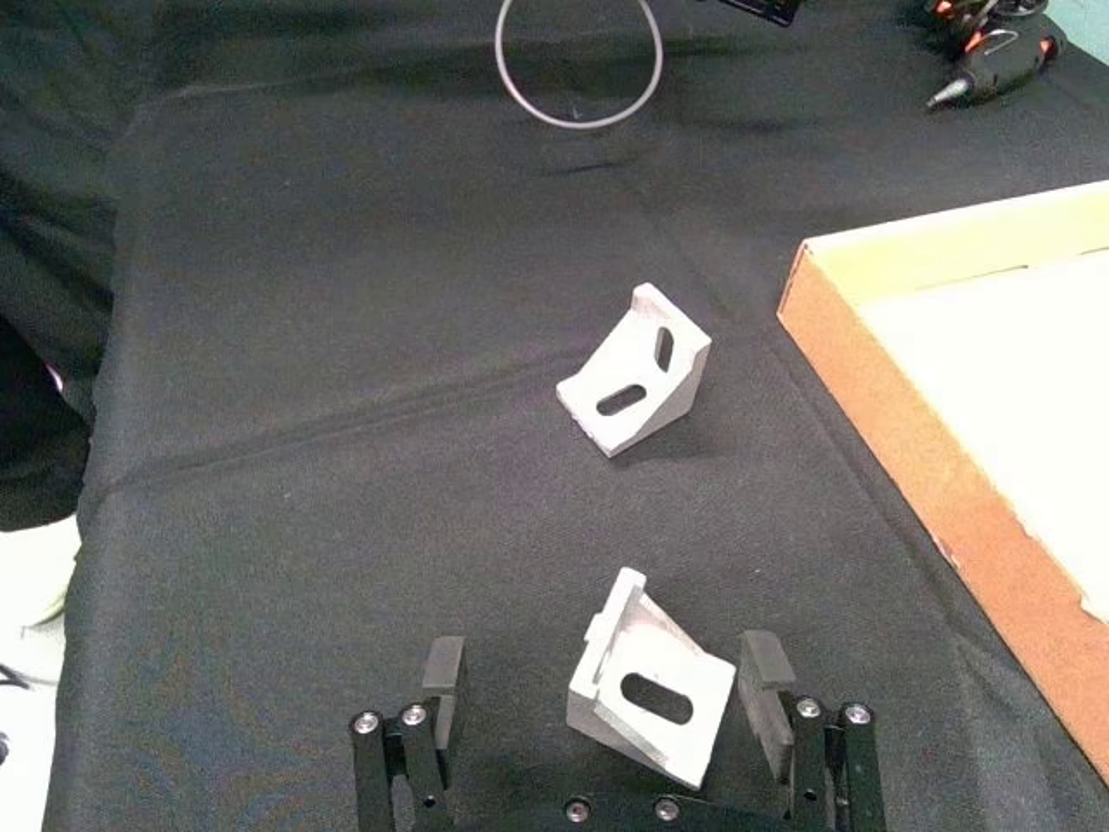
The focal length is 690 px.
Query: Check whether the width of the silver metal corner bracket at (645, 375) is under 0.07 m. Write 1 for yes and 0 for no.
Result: 1
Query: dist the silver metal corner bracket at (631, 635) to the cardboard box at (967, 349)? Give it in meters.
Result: Around 0.198 m
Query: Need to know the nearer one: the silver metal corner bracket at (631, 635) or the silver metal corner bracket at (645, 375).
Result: The silver metal corner bracket at (631, 635)
